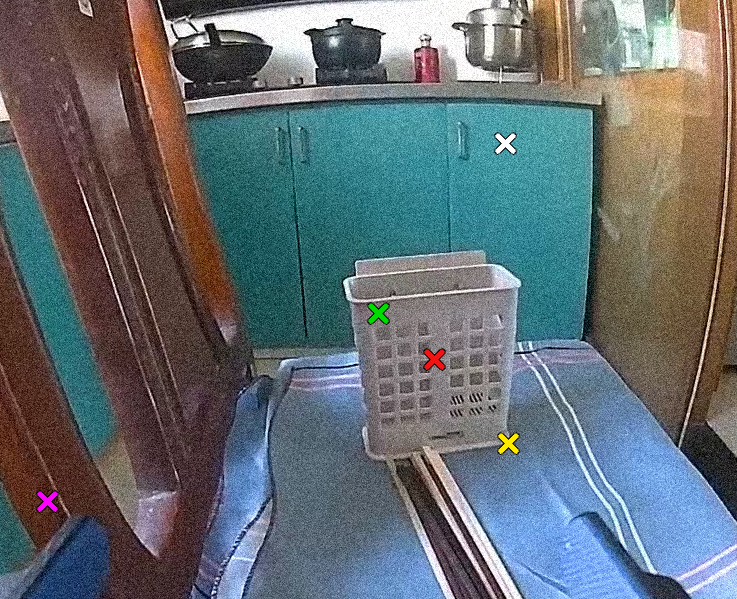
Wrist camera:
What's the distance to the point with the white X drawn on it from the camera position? Roughly 1453 mm from the viewpoint.
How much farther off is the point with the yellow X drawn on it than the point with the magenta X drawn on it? 313 mm more distance.
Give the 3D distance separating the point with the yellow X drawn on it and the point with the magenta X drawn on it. 409 mm or so.
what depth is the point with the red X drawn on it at 461 mm from the camera.
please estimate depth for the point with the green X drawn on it Maybe 444 mm.
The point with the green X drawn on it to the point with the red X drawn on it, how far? 64 mm
